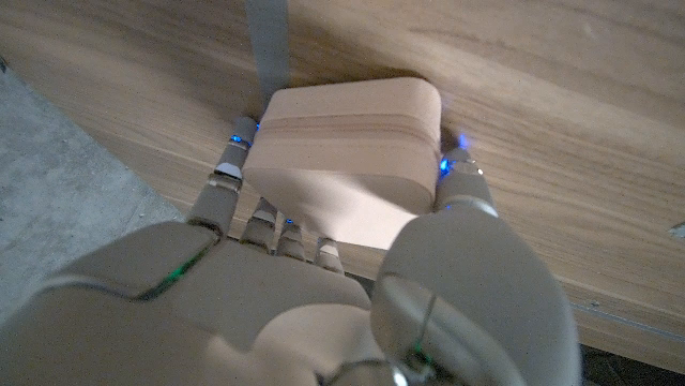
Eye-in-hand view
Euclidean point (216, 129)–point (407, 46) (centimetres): 14.8
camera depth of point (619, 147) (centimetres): 11.0
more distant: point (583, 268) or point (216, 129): point (583, 268)
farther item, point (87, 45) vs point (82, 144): point (82, 144)
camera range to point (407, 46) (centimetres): 9.5
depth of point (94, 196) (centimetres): 28.9
